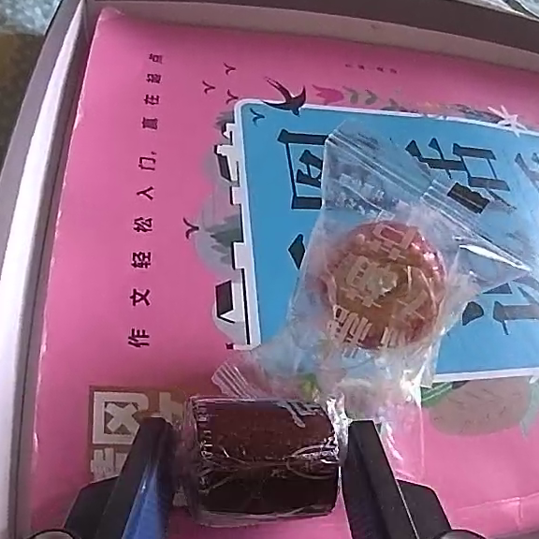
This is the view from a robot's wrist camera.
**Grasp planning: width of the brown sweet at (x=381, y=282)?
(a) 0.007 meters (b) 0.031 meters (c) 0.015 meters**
b

